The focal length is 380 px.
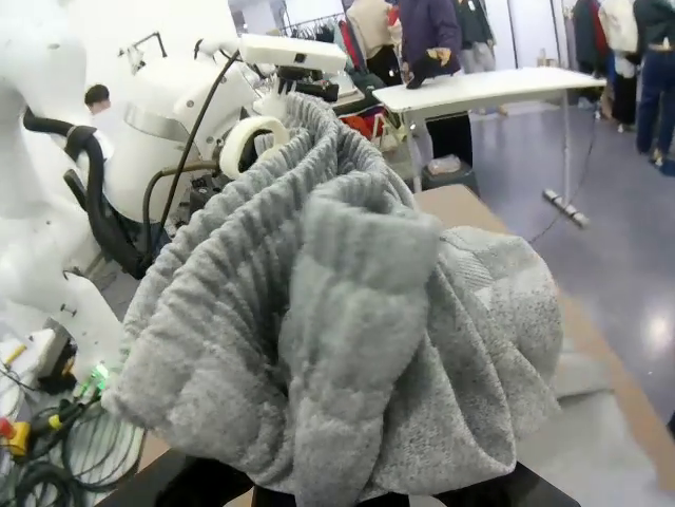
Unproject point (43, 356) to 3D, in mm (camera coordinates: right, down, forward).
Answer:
(-803, 240, 814)

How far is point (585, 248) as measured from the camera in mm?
1717

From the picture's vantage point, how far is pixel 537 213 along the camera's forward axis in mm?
2091

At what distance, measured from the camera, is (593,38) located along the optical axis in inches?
103.43

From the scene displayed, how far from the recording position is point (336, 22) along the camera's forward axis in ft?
10.899

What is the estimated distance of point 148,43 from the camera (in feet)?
6.349

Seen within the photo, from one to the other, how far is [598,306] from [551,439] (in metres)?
1.438

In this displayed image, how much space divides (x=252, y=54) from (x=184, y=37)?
3.902m

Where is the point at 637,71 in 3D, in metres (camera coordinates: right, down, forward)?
(2.779, -1.824, 2.406)

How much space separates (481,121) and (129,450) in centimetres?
416.1

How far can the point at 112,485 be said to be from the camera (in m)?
0.520

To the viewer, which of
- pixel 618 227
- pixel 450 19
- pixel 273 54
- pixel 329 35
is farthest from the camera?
pixel 329 35

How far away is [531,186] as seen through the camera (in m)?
2.368

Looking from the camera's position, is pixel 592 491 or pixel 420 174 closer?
pixel 592 491

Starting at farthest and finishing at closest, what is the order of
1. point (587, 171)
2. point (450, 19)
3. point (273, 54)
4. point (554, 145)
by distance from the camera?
point (554, 145) → point (587, 171) → point (450, 19) → point (273, 54)

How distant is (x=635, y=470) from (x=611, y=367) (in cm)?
13.1

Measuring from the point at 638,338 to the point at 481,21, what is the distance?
11.844ft

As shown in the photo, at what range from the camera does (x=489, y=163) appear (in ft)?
9.284

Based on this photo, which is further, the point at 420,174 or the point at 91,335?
the point at 420,174

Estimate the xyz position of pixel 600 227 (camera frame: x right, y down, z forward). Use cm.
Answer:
(149.2, -23.3, 181.2)

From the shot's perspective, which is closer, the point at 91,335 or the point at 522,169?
the point at 91,335

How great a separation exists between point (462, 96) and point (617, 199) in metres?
1.377

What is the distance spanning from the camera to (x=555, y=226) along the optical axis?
1942mm
